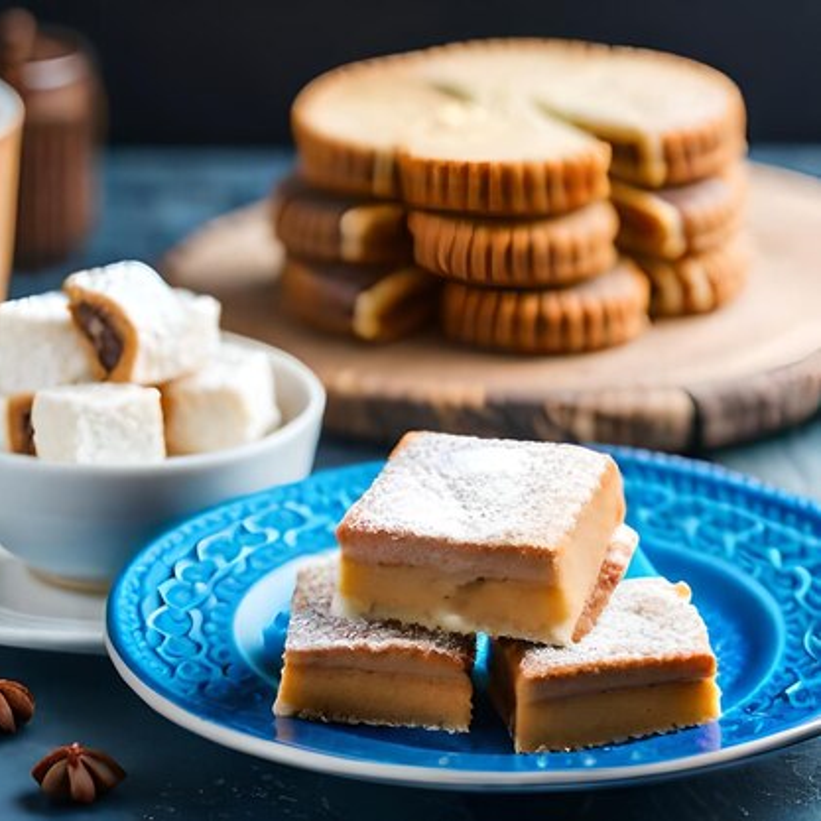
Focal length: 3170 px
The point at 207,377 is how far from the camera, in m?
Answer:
I'd say 0.865 metres.
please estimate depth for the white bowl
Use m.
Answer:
Approximately 0.841 metres.
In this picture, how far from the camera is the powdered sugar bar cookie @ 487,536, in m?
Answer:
It's roughly 0.760 metres from the lens.
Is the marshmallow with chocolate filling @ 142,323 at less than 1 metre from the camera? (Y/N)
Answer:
Y
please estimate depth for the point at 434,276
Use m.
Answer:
I'd estimate 1.046 metres.
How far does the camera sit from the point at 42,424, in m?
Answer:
Looks like 0.844 metres.
